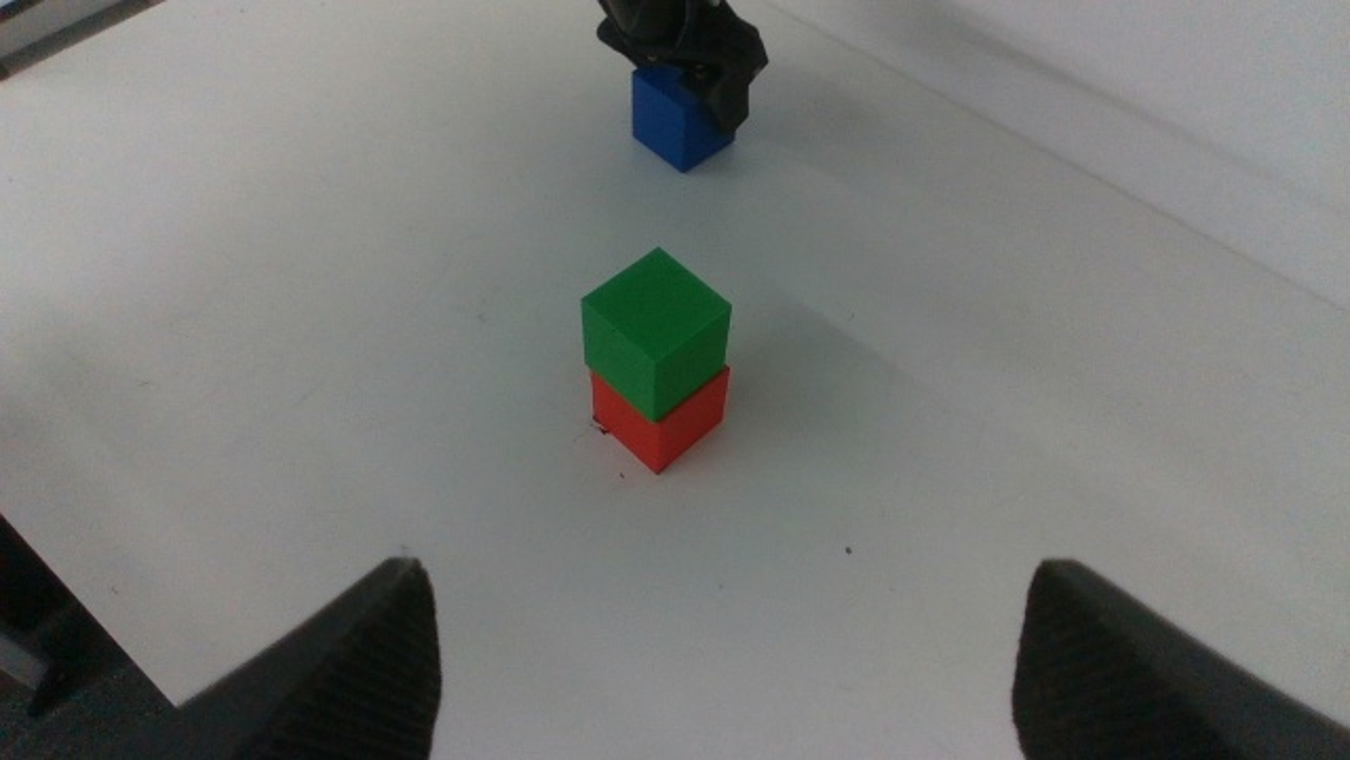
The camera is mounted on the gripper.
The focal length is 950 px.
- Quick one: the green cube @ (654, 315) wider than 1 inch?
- Yes
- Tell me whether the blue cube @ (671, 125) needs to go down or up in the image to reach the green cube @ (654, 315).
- Down
